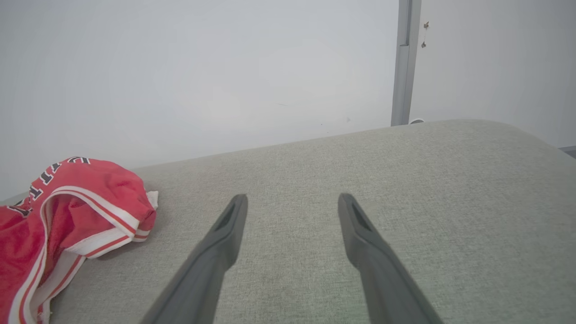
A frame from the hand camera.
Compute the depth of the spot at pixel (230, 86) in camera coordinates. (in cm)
50.0 cm
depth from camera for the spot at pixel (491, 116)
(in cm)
62.1 cm
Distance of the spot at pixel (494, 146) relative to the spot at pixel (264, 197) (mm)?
294 mm
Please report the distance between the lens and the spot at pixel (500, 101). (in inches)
23.6 in
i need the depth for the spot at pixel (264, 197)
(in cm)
26.2 cm
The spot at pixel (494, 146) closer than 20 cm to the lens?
nope
